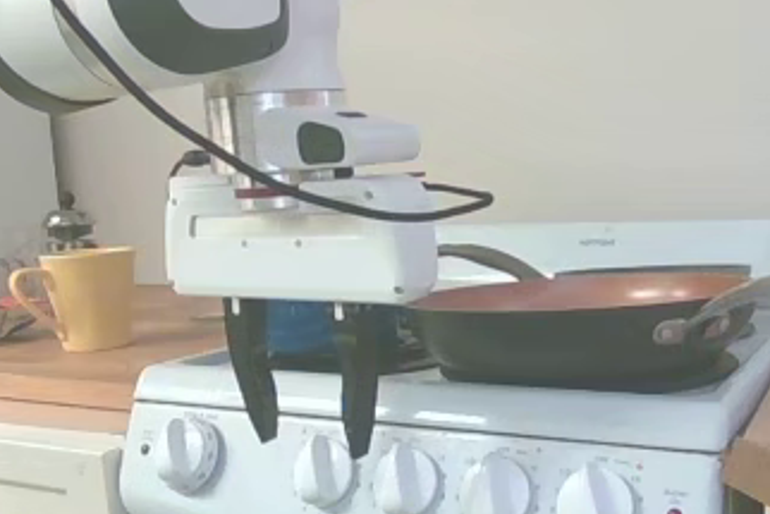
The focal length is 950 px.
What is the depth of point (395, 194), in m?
0.529
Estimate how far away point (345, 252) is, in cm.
55.2
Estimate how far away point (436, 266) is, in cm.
55.4
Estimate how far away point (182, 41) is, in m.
0.469
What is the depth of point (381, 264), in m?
0.538
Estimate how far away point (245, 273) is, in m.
0.599
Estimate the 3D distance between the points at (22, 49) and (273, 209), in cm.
16.3
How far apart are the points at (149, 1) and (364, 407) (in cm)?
26.5
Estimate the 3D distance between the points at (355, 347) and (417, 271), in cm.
6.7
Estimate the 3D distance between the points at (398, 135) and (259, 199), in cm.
9.3
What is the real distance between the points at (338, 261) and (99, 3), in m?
0.188
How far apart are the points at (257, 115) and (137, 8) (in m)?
0.103
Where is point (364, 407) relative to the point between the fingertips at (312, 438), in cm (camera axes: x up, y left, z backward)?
2.4, -3.7, 3.1
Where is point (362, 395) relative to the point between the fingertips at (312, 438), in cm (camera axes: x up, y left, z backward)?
3.2, -3.5, 3.6
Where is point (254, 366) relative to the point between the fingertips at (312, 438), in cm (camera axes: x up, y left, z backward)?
4.6, 3.9, -0.6
